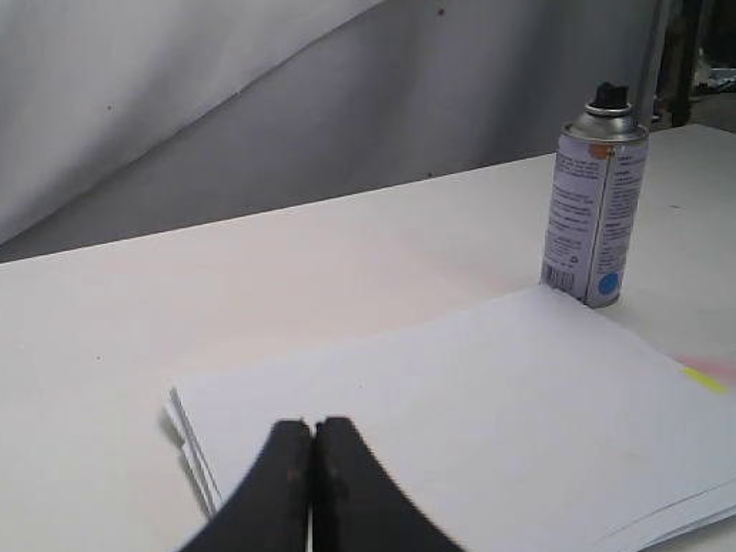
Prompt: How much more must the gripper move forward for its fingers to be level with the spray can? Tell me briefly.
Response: Around 39.7 cm forward.

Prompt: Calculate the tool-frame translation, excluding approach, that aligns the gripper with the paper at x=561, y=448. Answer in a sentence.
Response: Shift 14.2 cm right and 14.1 cm down.

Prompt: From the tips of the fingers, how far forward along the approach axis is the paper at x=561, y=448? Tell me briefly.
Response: Looks like 24.6 cm.

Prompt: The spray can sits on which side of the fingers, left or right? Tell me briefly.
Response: My answer: right.

